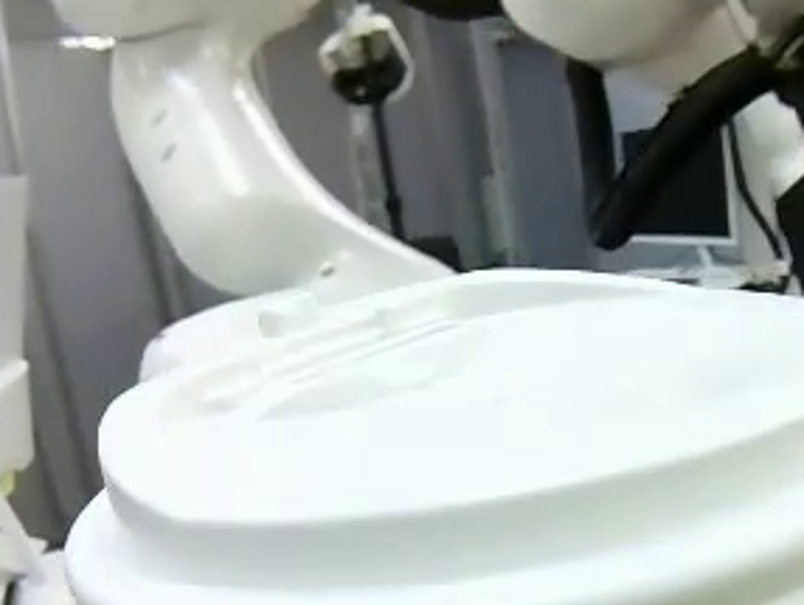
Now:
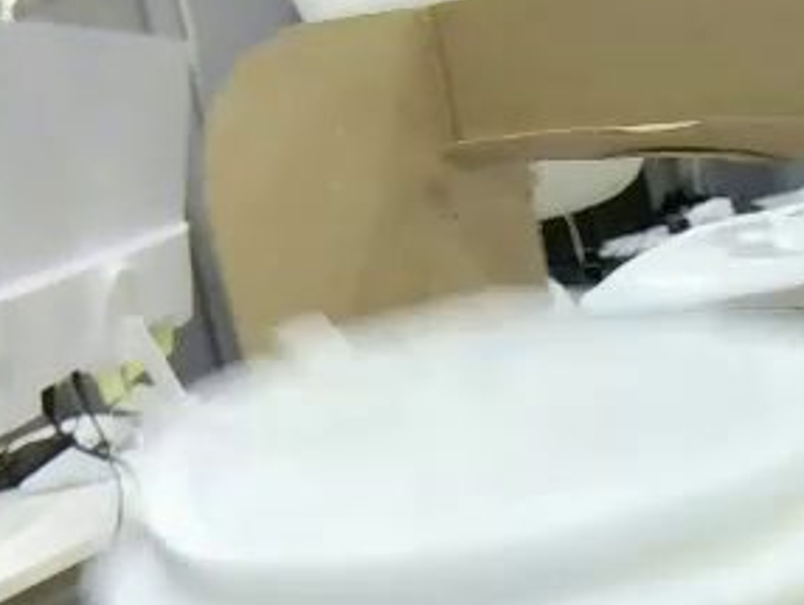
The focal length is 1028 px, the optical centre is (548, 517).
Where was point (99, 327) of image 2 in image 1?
out of view
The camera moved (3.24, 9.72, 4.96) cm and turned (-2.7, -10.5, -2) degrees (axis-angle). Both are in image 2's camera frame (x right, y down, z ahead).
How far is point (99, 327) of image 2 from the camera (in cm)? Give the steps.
In image 1: out of view, so can't triangulate
Estimated depth ~ 96.7 cm
